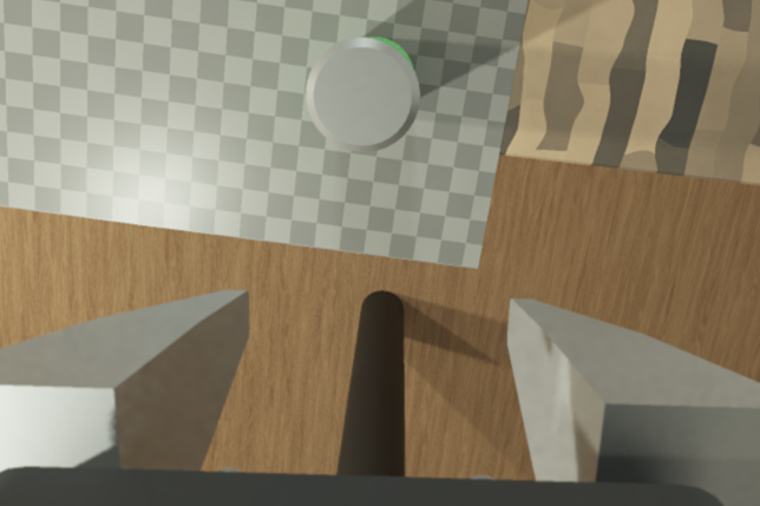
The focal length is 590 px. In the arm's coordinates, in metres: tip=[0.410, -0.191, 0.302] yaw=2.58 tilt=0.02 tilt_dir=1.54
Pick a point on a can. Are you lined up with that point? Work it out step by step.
Can: pixel (364, 93)
Going straight down, the gripper lands at: (392, 141)
Gap right in the image ≈ -0.013 m
Gap up in the image ≈ 0.046 m
Image right, in the arm's axes = (cos(yaw), sin(yaw)) = (cos(2.58), sin(2.58)) = (-0.846, 0.533)
Image up, in the arm's axes = (-sin(yaw), cos(yaw)) = (-0.533, -0.846)
Move = gap right × image right + gap up × image up = -0.013 × (-0.846, 0.533) + 0.046 × (-0.533, -0.846) = (-0.014, -0.046) m
Goal = tip + move = (0.410, -0.191) + (-0.014, -0.046) = (0.396, -0.237) m
Distance to move = √((-0.014)² + (-0.046)²) = 0.048 m
Lined up (within 0.02 m)? 0.048 ≥ 0.02, so no
